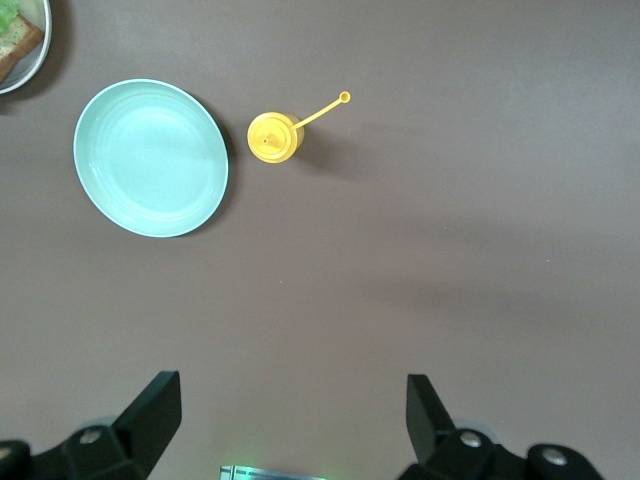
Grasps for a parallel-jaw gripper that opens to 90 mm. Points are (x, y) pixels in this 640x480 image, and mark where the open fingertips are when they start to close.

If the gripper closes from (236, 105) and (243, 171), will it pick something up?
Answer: No

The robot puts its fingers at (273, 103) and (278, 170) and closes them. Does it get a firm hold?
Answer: Yes

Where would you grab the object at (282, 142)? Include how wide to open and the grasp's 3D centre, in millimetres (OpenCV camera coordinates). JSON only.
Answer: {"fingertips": [[285, 101], [290, 170]], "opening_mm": 66, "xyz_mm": [-34, -103, 381]}

